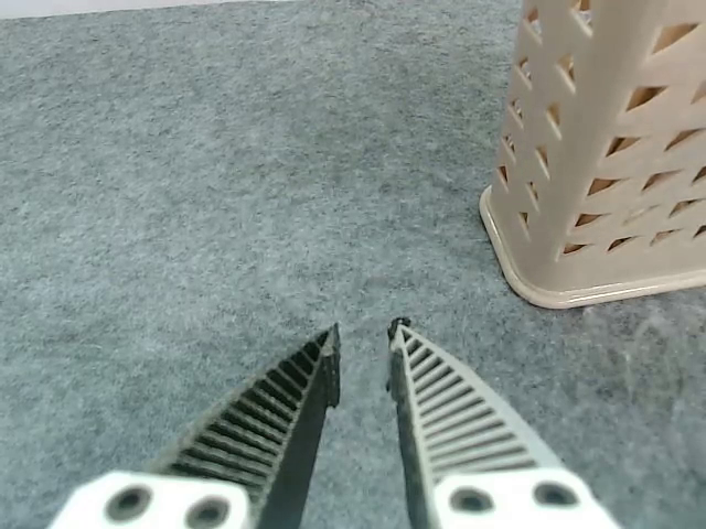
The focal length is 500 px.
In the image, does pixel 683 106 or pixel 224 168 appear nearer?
pixel 683 106

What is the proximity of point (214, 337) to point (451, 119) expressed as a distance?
17.3 centimetres

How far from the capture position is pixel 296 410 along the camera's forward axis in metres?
0.100

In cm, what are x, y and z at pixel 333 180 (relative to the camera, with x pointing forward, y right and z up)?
(25.5, -1.0, 4.3)

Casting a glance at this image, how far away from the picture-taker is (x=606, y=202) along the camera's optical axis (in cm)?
15.4

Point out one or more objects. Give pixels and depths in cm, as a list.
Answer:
- basket (608, 166): 14.2 cm

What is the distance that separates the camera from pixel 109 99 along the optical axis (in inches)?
12.37

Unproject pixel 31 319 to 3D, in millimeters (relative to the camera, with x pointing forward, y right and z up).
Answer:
(215, -138, -24)

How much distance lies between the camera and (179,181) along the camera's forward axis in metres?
0.263

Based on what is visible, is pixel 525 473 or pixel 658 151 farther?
pixel 658 151

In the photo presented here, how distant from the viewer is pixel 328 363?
0.403 ft

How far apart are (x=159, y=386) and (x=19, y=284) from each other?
0.305ft

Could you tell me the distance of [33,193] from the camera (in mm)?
265

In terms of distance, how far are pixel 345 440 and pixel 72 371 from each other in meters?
0.113

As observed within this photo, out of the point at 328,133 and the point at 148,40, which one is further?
the point at 148,40

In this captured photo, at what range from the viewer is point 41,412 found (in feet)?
0.619

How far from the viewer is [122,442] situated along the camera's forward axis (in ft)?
0.588

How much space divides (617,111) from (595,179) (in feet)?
0.079
